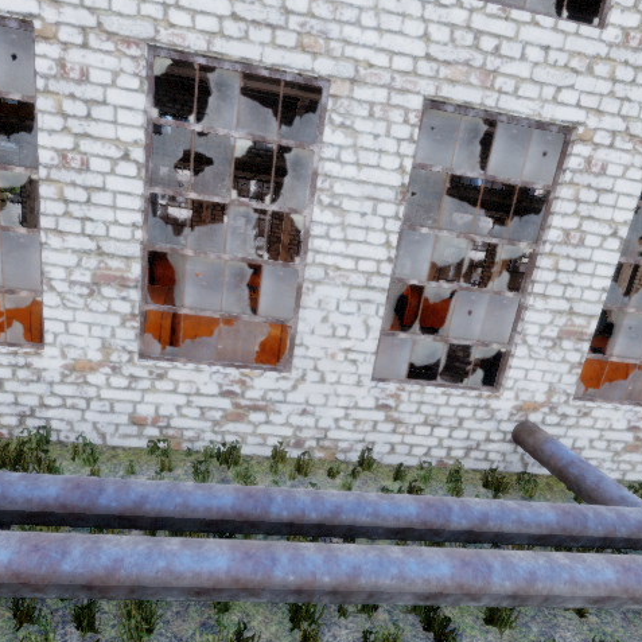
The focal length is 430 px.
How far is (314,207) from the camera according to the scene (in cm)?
776

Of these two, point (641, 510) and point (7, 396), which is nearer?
point (641, 510)

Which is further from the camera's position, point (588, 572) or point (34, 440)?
point (34, 440)

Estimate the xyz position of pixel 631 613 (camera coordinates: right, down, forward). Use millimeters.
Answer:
(4393, 4152, 5953)

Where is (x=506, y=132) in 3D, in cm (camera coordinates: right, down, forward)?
(363, -367, 901)

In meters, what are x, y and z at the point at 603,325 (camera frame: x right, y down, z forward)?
(15.67, 0.34, 24.72)

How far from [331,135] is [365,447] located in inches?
236

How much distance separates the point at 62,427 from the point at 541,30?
10952 mm

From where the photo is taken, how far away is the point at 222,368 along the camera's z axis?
8183 mm

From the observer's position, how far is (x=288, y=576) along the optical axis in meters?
4.14

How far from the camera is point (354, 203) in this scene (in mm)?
7848

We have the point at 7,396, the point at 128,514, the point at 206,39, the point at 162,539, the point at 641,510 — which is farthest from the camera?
the point at 7,396

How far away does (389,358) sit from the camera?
459 inches

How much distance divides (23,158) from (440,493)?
25044 mm

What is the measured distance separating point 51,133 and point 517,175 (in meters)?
26.2

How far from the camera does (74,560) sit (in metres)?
3.83

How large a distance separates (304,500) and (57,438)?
5532mm

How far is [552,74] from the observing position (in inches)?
311

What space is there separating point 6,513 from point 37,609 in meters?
1.15

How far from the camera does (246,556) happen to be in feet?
13.7

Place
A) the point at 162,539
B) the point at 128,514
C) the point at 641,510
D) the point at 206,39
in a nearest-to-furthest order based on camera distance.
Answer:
the point at 162,539, the point at 128,514, the point at 641,510, the point at 206,39

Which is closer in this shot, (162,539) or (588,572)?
(162,539)

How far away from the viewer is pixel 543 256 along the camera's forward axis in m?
8.58
